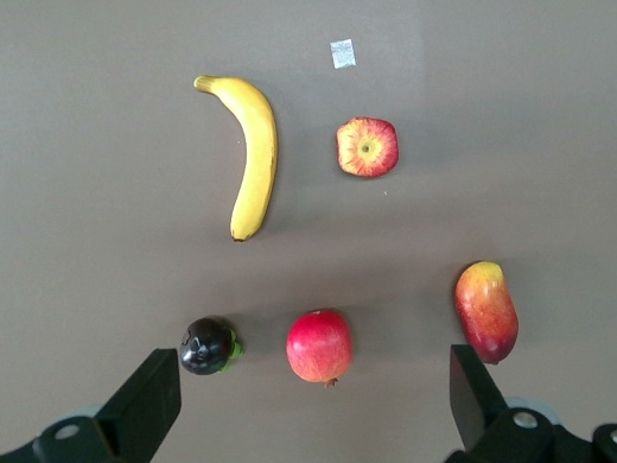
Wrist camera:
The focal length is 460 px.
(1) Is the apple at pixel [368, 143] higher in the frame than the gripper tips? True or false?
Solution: True
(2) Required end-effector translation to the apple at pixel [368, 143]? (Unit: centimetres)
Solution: 3.2 centimetres to the right, 7.6 centimetres up, 32.2 centimetres forward
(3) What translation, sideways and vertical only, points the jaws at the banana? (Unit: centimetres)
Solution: 10.4 centimetres to the left, 12.5 centimetres up
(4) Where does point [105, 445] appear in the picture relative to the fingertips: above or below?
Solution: Below
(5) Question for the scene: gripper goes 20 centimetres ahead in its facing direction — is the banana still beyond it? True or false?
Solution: True
